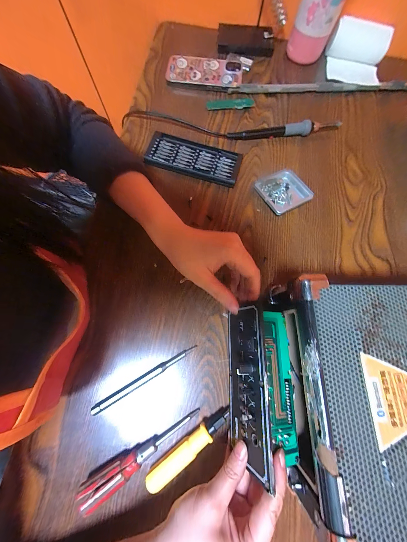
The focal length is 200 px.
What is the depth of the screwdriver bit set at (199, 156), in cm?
32.4
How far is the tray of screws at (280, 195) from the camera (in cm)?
31.1
